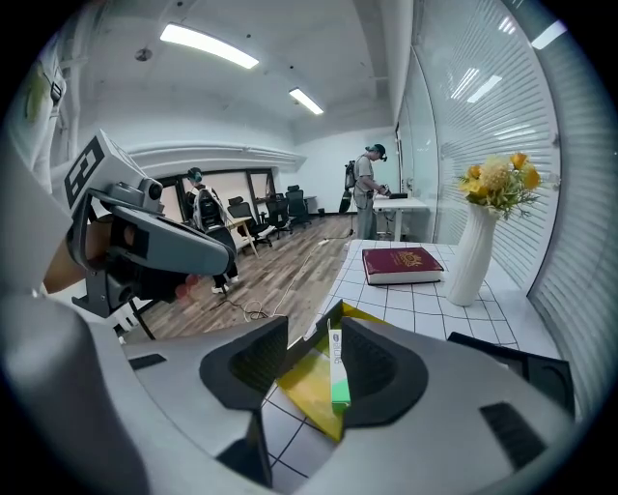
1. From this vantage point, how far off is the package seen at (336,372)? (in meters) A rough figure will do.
about 0.14 meters
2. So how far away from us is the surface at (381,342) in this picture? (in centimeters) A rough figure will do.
about 7 centimeters
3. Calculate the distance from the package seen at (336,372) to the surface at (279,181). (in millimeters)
about 4645 millimeters
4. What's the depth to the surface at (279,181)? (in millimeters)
about 4145 millimeters
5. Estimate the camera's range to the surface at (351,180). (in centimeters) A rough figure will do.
about 194 centimeters
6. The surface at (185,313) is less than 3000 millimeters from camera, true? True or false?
true
